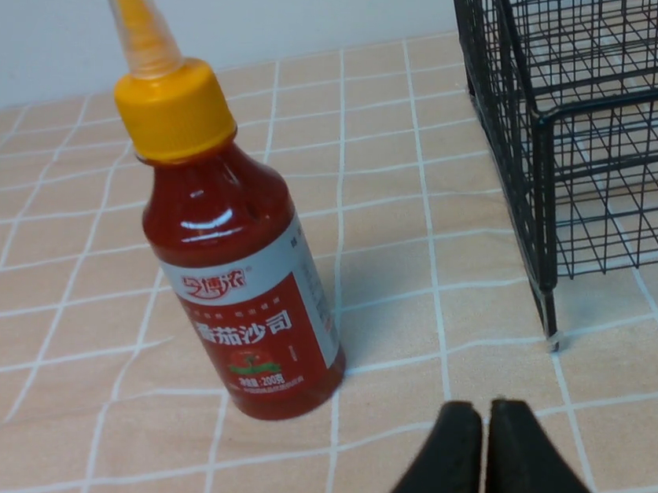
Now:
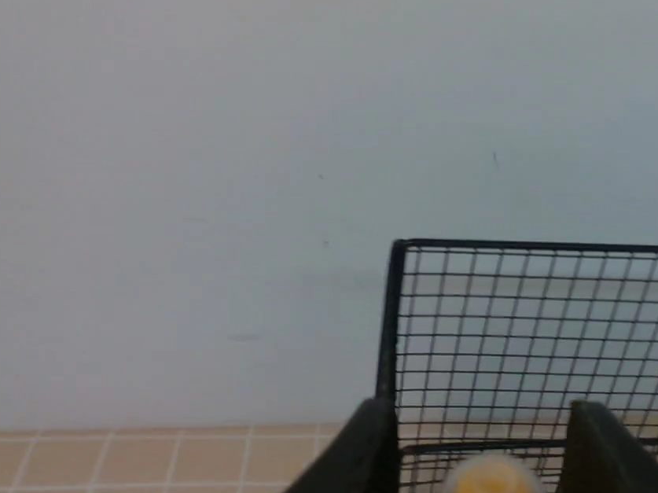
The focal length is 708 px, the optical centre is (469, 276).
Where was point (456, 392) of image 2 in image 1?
out of view
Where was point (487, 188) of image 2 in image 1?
out of view
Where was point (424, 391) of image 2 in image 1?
out of view
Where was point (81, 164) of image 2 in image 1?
out of view
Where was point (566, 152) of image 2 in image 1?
out of view
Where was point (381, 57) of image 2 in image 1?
out of view
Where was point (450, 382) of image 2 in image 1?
out of view
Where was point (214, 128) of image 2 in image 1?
out of view
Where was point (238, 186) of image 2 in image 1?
out of view
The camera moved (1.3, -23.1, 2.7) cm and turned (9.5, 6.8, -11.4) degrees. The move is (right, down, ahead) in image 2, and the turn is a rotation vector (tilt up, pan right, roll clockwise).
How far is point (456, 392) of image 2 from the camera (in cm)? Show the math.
Same point in image 1: out of view, so can't triangulate
Depth ≈ 55.1 cm
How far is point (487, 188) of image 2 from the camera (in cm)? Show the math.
Same point in image 1: out of view, so can't triangulate
Depth ≈ 45.8 cm
